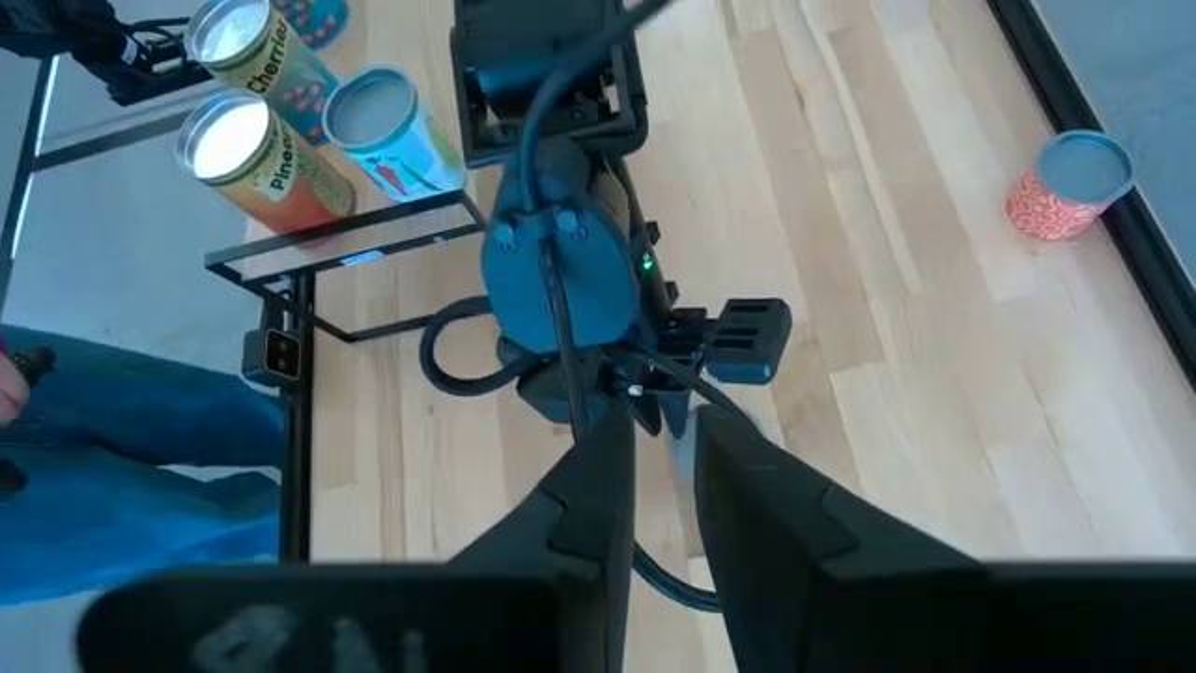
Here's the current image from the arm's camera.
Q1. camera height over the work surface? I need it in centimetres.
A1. 50.5

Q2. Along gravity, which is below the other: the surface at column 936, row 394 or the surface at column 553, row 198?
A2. surface at column 936, row 394

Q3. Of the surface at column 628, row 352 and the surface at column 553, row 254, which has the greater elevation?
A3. surface at column 553, row 254

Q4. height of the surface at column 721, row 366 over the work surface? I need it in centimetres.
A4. 20.7

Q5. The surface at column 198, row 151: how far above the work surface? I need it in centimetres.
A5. 24.9

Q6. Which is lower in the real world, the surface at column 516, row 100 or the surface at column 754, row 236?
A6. surface at column 754, row 236

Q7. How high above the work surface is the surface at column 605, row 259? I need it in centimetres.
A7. 29.1

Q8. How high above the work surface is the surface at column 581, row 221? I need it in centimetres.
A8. 30.6

